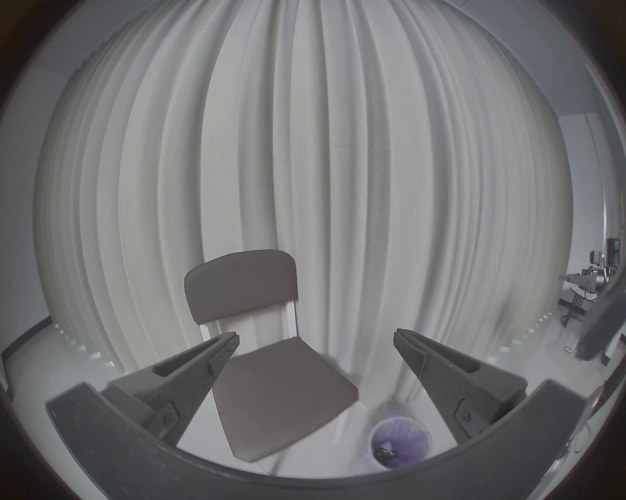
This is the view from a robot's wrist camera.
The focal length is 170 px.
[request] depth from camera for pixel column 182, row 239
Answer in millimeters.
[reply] Approximately 460 mm.
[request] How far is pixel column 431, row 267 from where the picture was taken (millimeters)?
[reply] Approximately 511 mm.
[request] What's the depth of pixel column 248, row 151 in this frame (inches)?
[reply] Approximately 19.1 in.
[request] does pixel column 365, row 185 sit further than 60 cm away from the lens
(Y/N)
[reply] N.
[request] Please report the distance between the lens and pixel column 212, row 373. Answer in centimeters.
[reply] Approximately 6.4 cm.
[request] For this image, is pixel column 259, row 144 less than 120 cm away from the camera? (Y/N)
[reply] Y.
